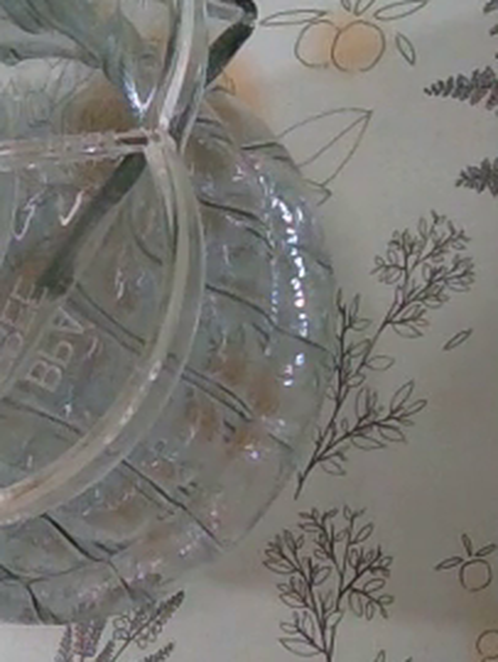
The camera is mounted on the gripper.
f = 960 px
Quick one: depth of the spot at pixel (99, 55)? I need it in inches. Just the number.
3.9

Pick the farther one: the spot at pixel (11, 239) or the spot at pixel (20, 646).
spot at pixel (20, 646)

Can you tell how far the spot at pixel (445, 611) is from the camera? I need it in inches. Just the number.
6.8

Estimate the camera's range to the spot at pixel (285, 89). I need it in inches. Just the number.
8.0

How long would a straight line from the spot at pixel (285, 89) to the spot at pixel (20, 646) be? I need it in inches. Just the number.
4.9

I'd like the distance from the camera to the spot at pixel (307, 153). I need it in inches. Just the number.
7.8

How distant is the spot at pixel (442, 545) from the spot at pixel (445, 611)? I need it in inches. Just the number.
0.5

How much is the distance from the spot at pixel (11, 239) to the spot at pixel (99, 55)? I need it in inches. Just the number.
0.8

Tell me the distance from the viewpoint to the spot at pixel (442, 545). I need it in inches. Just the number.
7.0

